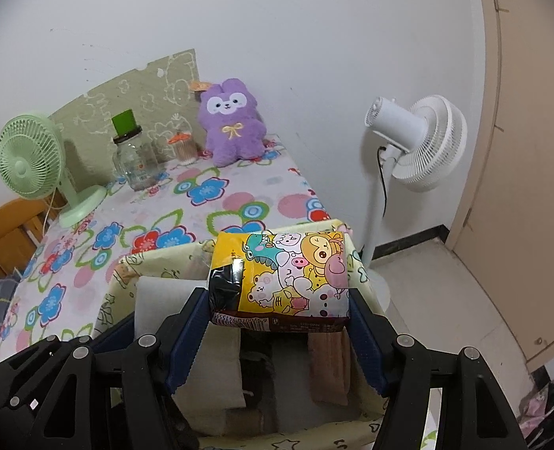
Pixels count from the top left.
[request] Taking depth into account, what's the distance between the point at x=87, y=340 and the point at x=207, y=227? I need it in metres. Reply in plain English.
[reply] The real-world distance between the point at x=87, y=340 and the point at x=207, y=227 is approximately 0.271 m.
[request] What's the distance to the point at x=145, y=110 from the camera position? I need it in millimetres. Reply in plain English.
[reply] The point at x=145, y=110 sits 512 mm from the camera.
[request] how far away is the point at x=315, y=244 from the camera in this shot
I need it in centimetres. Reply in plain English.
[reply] In camera coordinates, the point at x=315, y=244 has a depth of 11.9 cm.
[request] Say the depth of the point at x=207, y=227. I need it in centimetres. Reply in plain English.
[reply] The point at x=207, y=227 lies at roughly 35.4 cm from the camera.
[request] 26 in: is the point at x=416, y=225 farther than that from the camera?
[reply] yep
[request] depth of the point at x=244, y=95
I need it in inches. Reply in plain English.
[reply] From where the picture was taken, the point at x=244, y=95 is about 19.5 in away.
